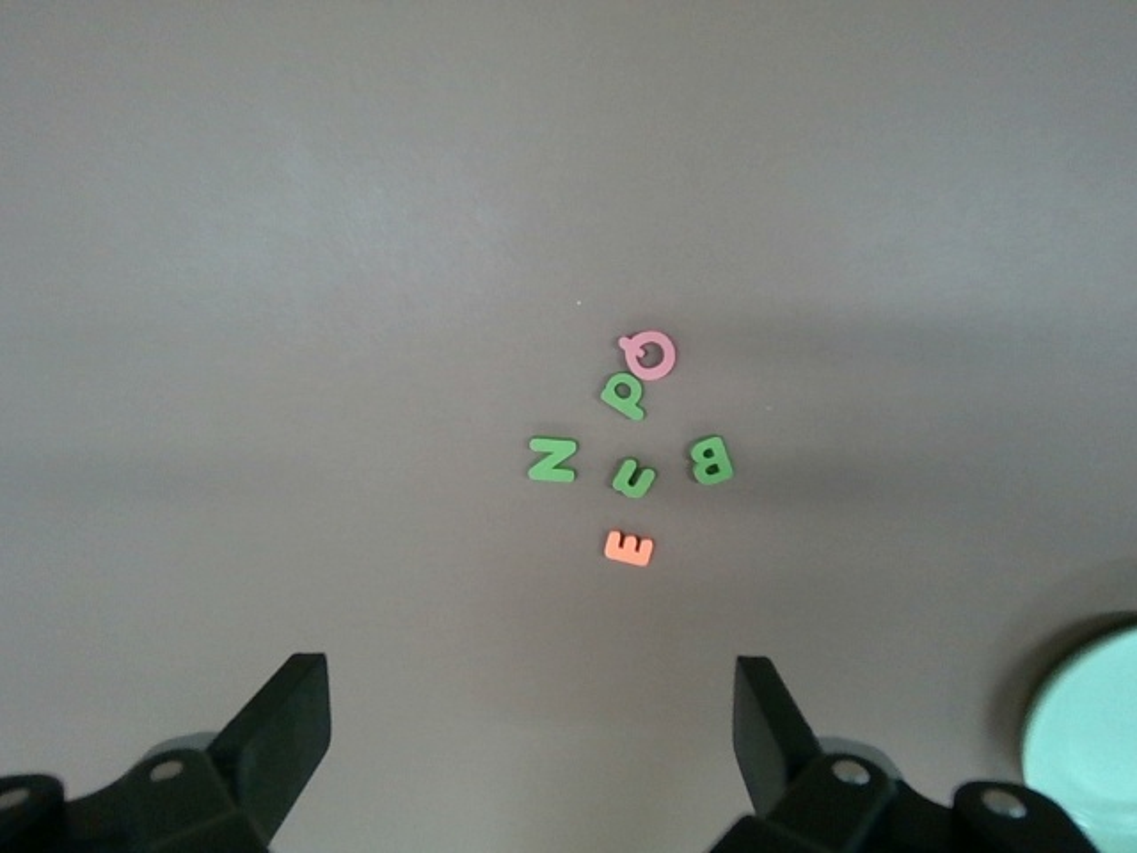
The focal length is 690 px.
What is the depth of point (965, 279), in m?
0.45
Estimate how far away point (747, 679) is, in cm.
14.1
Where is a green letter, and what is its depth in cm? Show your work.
Location: (713, 470)
Edges: (702, 440), (716, 482)
Size in the image = √((716 - 702)² + (482 - 440)²) = 44 px
Actual size ≈ 3.1 cm
Distance from the camera = focal length × actual size / size in the image = 690 × 3.1 / 44 = 48.6 cm
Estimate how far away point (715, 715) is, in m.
0.52
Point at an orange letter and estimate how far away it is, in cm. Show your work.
Location: (629, 550)
Edges: (606, 543), (650, 554)
Size in the image = √((650 - 606)² + (554 - 543)²) = 45 px
Actual size ≈ 3.3 cm
Distance from the camera = focal length × actual size / size in the image = 690 × 3.3 / 45 = 50.6 cm
